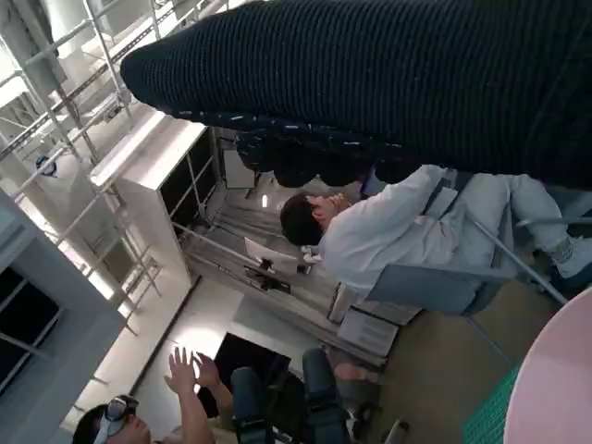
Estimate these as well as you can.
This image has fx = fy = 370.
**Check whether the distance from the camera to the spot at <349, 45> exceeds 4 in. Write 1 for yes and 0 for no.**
0

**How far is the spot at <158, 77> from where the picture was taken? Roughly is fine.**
3 in

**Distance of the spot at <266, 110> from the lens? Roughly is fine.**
3 in

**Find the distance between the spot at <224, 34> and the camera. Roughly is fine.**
3 in

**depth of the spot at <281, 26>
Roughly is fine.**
3 in

